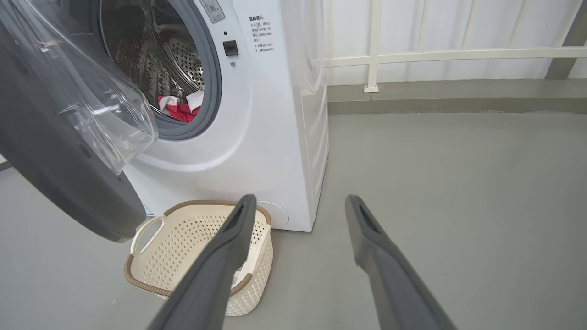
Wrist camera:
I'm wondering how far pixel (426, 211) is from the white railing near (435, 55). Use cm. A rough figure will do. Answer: 83
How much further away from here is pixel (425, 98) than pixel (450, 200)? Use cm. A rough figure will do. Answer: 40
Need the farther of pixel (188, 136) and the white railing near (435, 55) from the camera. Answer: white railing near (435, 55)
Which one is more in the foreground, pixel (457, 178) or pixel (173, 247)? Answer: pixel (173, 247)
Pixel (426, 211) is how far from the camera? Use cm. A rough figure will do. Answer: 62
